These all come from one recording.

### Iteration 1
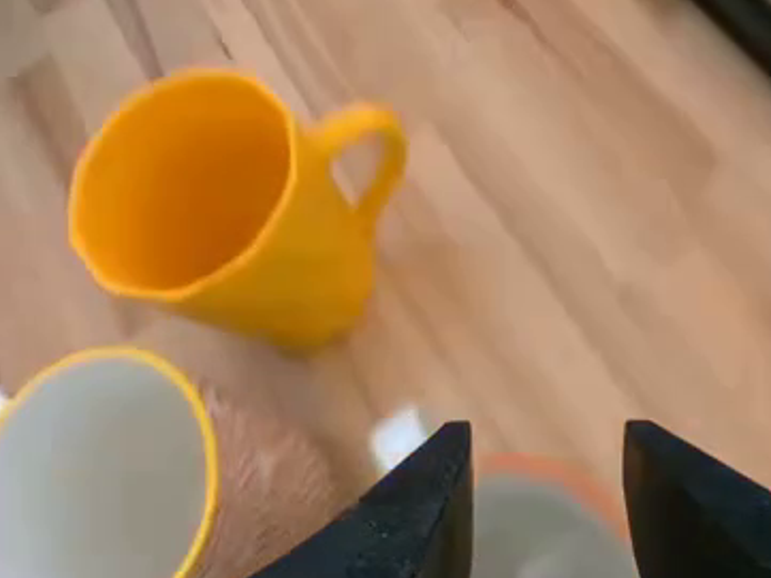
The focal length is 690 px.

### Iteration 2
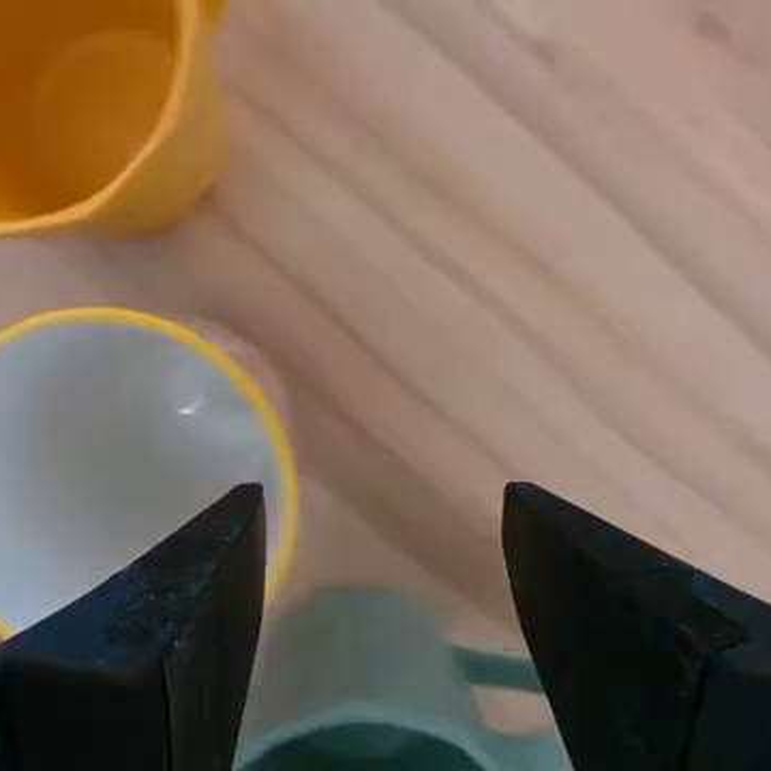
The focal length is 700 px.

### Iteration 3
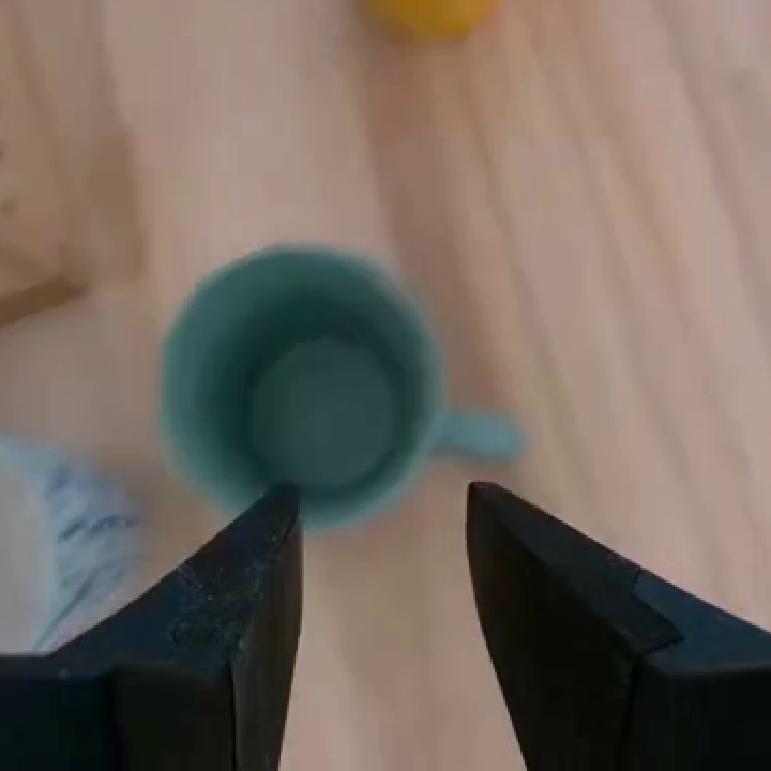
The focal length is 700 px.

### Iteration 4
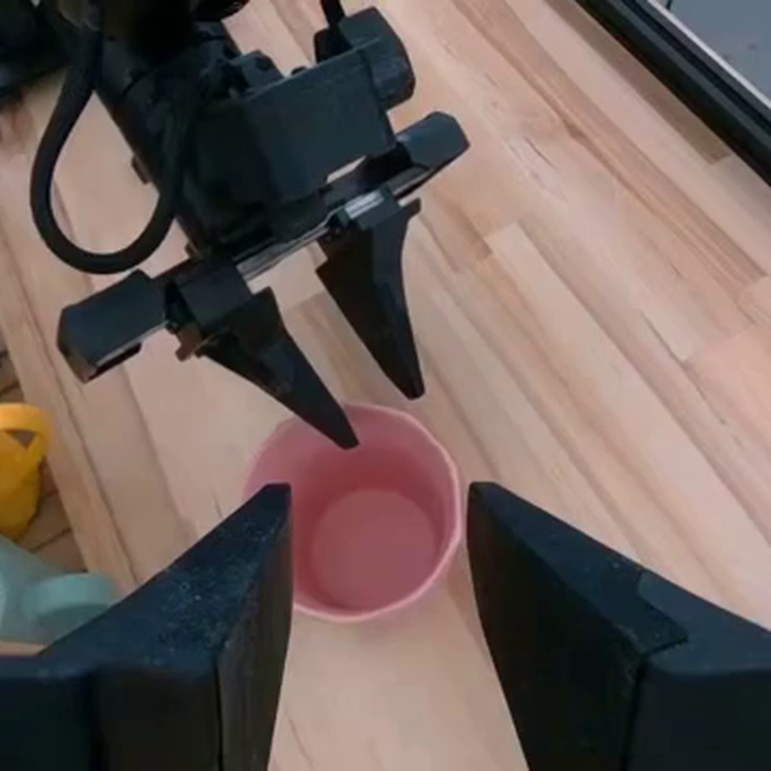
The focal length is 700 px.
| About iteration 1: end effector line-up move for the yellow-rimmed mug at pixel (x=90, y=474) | 13.6 cm left, 6.3 cm down |
